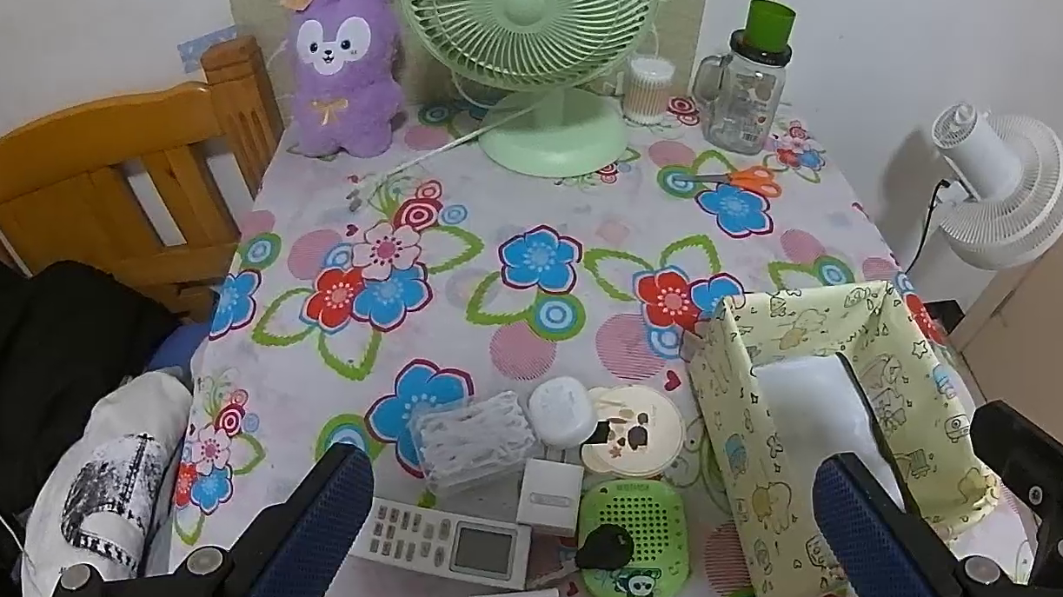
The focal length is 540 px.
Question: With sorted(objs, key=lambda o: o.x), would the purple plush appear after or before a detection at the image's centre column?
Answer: Before.

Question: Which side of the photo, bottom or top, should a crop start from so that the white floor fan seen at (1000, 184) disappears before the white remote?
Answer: Top.

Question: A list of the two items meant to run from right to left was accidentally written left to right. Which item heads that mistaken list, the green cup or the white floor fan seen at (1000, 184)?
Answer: The green cup.

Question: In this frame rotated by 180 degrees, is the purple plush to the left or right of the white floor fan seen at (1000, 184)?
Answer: Right.

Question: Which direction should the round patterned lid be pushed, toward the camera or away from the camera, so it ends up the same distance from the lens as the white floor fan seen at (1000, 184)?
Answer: Away from the camera.

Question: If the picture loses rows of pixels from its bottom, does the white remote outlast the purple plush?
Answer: No.

